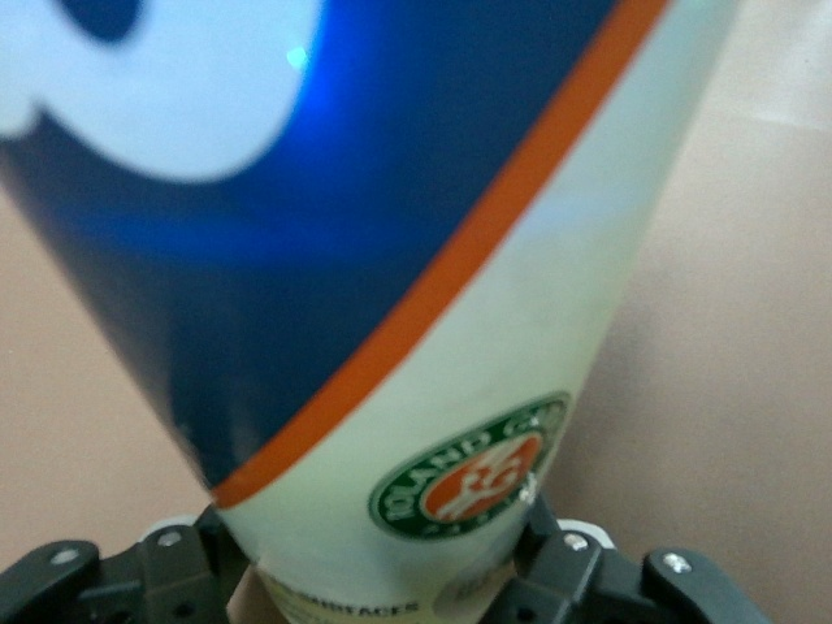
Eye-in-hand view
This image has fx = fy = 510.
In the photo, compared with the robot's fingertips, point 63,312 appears higher.
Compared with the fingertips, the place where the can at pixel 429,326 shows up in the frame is higher.
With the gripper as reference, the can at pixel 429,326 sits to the right.
